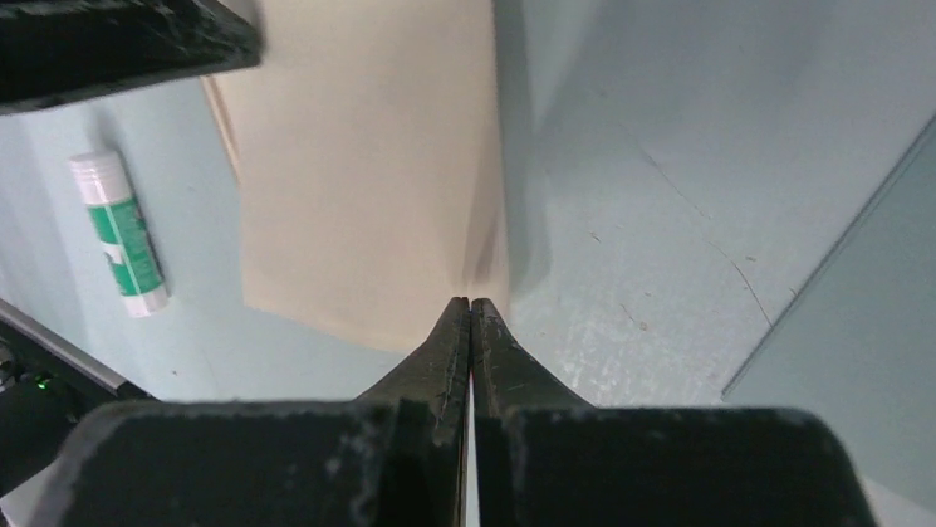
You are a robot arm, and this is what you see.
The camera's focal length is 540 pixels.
How long is the green label? Answer in inches.
=> Looks like 1.8 inches.
Which would the camera see as farther away: the paper or the green label?
=> The green label is farther.
